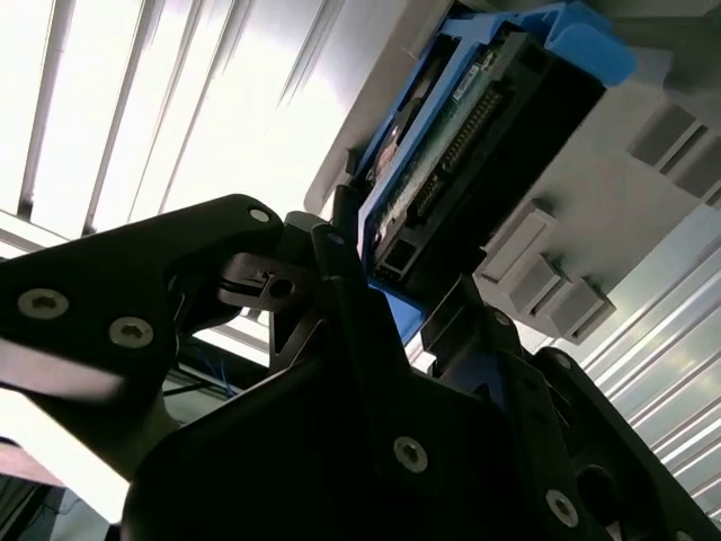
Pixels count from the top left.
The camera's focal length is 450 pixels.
Q1. I'm trying to figure out if point (247, 220) or point (176, 126) is closer to the camera. Which?
A1. point (247, 220)

Q2. I want to know how far point (118, 69) is from point (514, 126). Round it.
A2. 23 centimetres

Q3. What's the camera depth reading for point (190, 225)? Round it.
A3. 9 centimetres

Q4. what is distance of point (284, 106) to the camera
Round it.
A4. 25 centimetres

Q5. What depth does the camera see point (171, 97) at? Round it.
A5. 24 centimetres

